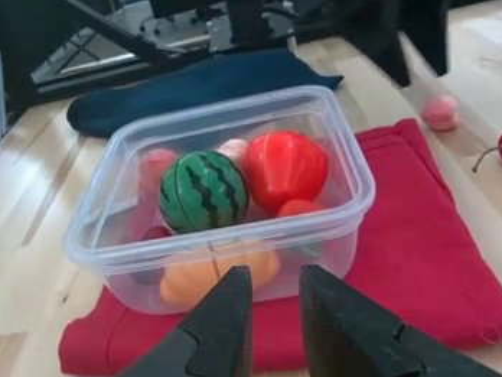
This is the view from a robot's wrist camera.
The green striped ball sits 193 mm from the gripper's fingertips.
